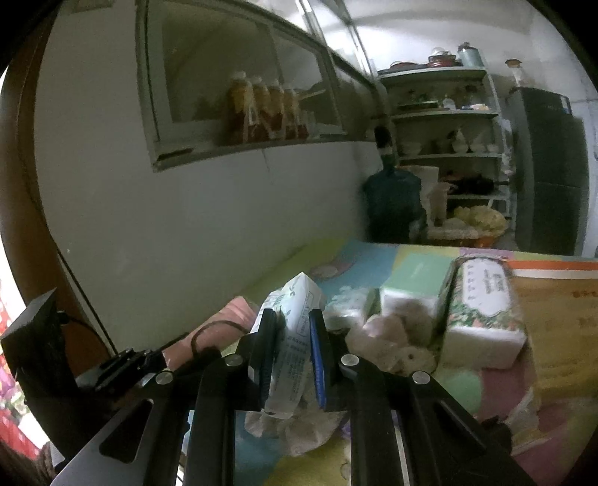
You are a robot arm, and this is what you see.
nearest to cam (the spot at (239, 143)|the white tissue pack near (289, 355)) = white tissue pack near (289, 355)
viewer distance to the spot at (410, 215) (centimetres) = 89.6
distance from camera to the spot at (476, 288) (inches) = 7.0
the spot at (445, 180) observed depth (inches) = 60.7
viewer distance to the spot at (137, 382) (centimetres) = 14.2
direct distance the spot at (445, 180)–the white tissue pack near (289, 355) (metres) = 2.024
